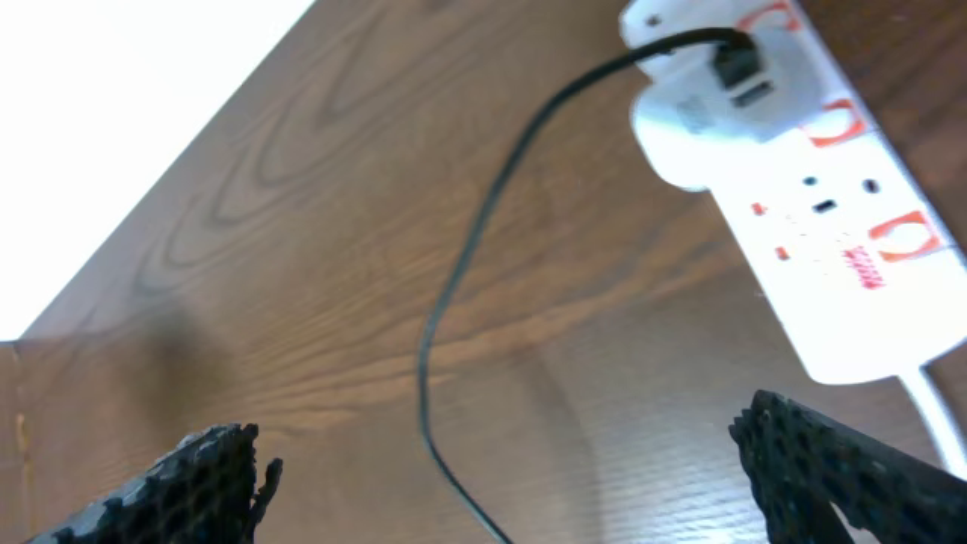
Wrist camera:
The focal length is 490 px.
depth of the socket - 0.205 m.
the socket lateral side relative to the gripper - Right.
fingertip aim correction toward the plug - 0.087 m right / 0.050 m up.
